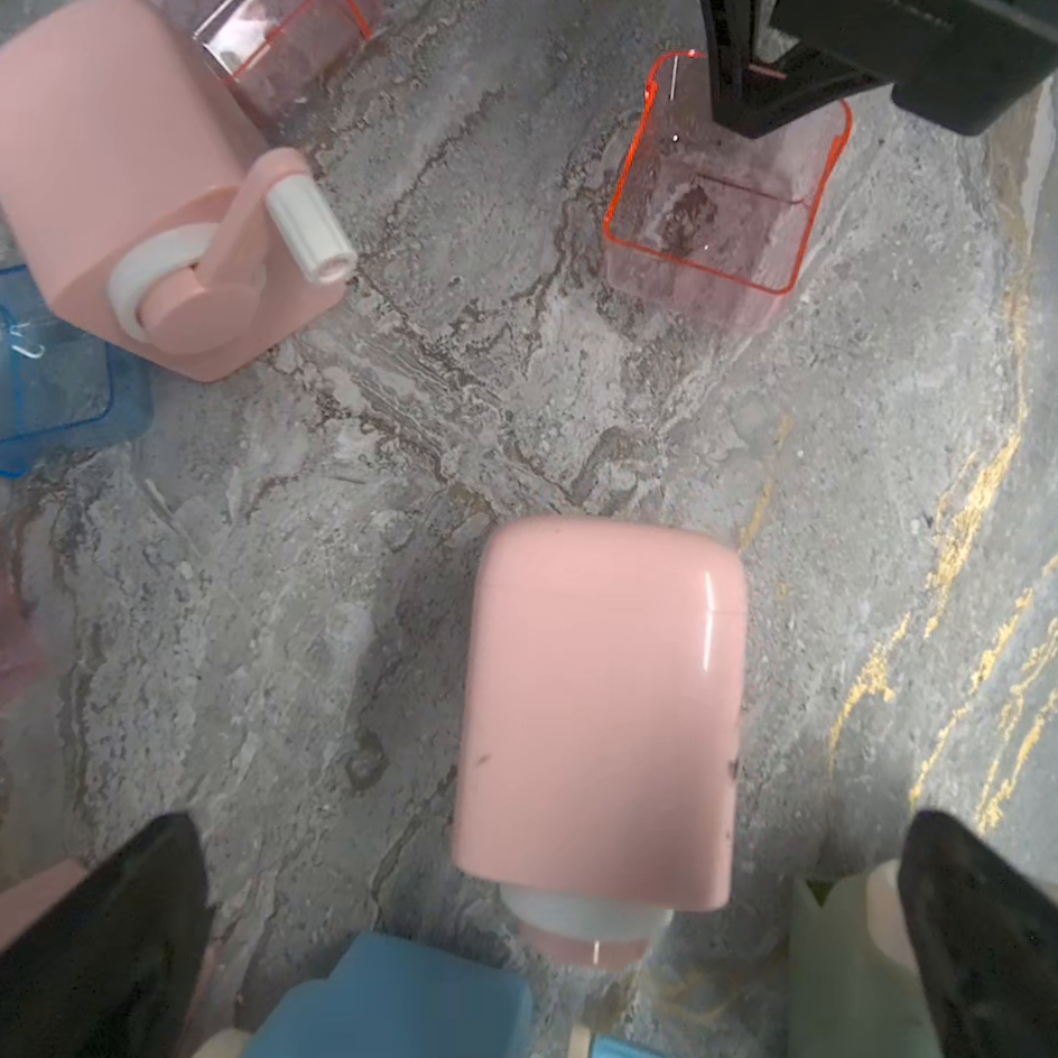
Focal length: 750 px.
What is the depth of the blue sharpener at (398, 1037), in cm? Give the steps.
True span ≈ 6.8 cm
Endpoints: (210, 1037), (526, 1037)
Span in the image = 526 - 210 = 316 px
Depth = focal length × true span / span in the image = 750 × 6.8 / 316 = 16.1 cm
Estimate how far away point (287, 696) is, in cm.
22.1
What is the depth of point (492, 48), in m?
0.250
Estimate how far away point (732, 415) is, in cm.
22.3
